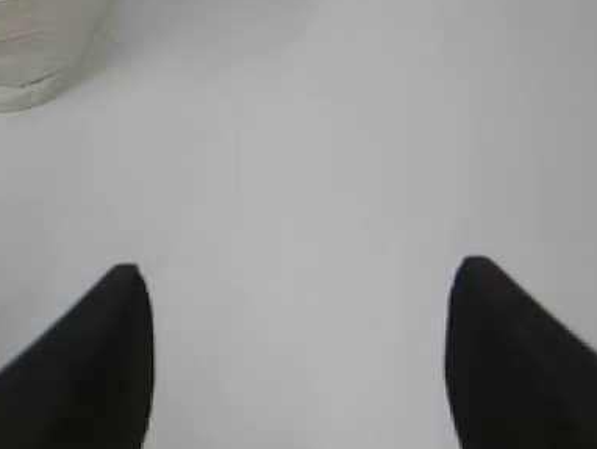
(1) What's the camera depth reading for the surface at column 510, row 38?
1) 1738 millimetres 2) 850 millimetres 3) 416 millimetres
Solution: 3
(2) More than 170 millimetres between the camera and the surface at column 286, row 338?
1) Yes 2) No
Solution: 1
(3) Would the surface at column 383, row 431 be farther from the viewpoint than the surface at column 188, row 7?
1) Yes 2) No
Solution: 2
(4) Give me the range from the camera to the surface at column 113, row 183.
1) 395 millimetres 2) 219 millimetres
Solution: 1
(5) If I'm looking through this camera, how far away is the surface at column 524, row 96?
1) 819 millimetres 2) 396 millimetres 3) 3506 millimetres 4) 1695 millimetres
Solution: 2
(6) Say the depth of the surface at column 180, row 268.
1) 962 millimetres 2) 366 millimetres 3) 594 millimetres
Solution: 2
